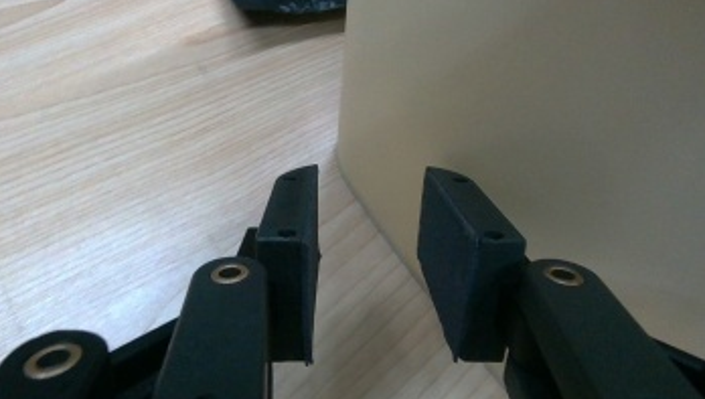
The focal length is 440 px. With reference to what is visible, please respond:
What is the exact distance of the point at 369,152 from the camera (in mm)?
146

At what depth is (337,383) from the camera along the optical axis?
0.132 metres

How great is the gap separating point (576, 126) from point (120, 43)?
0.183 metres

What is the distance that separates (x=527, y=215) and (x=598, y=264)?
16 millimetres

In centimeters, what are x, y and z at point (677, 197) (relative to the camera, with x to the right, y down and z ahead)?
(5.3, 0.0, 7.4)

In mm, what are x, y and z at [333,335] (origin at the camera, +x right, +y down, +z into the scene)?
(-6, 43, 139)

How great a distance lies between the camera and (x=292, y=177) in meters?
0.102

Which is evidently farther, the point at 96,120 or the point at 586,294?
the point at 96,120

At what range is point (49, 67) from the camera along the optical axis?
173mm

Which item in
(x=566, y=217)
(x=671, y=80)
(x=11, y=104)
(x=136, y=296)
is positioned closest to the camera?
(x=671, y=80)

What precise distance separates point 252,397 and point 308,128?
13.5 centimetres

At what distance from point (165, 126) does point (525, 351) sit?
147mm

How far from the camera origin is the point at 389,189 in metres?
0.143

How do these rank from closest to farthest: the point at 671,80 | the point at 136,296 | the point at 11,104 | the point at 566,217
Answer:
the point at 671,80 < the point at 566,217 < the point at 136,296 < the point at 11,104

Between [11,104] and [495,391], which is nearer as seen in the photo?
[495,391]

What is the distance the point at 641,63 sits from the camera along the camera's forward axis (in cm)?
7.0

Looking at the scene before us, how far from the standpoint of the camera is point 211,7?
0.200m

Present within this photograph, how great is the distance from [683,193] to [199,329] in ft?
0.256

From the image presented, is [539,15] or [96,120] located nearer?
[539,15]

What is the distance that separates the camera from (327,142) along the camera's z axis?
173 millimetres

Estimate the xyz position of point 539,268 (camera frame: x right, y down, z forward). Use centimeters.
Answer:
(3.1, 1.1, 7.5)

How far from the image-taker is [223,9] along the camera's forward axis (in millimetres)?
201
